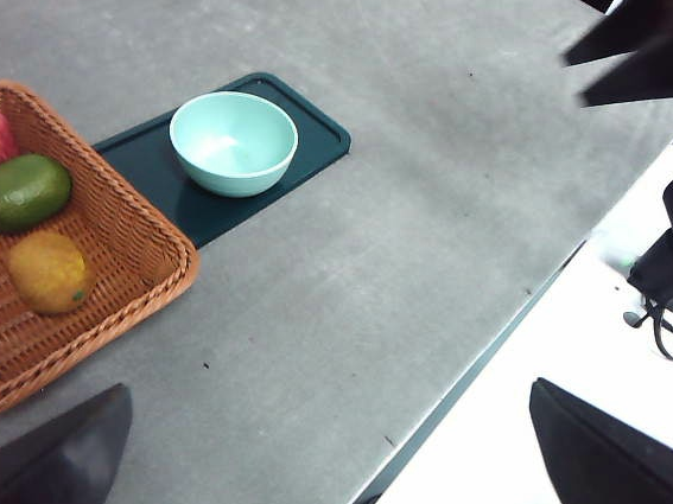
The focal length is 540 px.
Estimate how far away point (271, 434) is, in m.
0.414
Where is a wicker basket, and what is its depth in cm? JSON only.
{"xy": [6, 351], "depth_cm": 40.8}
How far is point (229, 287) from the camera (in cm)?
48.5
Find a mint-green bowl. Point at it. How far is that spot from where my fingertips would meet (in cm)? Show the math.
Where the fingertips would meet: at (337, 395), depth: about 12.3 cm
Mint-green bowl: at (233, 138), depth: about 57.4 cm
Forward = object depth - fingertip depth = 57.4 - 12.3 = 45.1 cm
Right of the fingertips: about -10.7 cm
Down from the fingertips: about -16.6 cm
Straight-line distance = sqrt(forward^2 + right^2 + down^2) = sqrt(45.1^2 + (-10.7)^2 + (-16.6)^2) = 49.2 cm
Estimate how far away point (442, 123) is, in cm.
67.9
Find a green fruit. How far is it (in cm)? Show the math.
Location: (24, 189)
Edge pixels: (3, 164), (33, 225)
Span in pixels = sqrt((33 - 3)^2 + (225 - 164)^2) = 68 px
Real span: about 5.4 cm
Distance from the camera = focal length * real span / span in pixels = 540 * 5.4 / 68 = 42.9 cm
